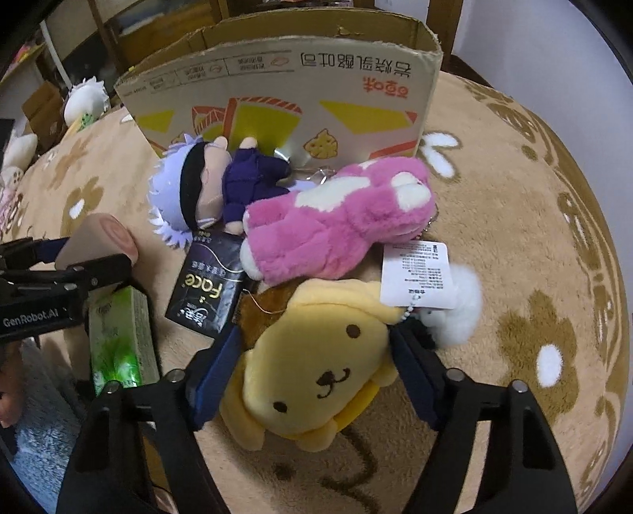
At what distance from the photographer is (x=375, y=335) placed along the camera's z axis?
0.320ft

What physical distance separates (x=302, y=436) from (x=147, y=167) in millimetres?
290

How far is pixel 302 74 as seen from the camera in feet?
0.341

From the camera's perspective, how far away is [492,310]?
0.438 feet

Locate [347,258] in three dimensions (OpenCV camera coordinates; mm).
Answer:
(15, -2, 116)

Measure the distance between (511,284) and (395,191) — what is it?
12.5cm

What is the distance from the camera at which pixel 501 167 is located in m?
0.175

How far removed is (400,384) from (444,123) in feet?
0.820

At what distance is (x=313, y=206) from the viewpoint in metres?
0.117

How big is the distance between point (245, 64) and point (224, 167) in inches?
2.87

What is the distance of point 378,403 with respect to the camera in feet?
0.408

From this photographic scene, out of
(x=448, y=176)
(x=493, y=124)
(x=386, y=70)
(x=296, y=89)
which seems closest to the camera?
(x=386, y=70)

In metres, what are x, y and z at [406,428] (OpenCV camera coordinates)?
(0.055, 0.101, 0.116)

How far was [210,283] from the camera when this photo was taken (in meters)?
0.133

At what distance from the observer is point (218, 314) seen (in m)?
0.127

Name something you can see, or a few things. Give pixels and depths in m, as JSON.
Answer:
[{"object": "fuzzy pink bear", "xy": [340, 222], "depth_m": 0.110}, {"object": "soft yellow dog toy", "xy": [317, 364], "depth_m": 0.094}]

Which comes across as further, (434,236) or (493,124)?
(493,124)

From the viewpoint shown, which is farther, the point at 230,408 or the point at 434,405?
the point at 230,408
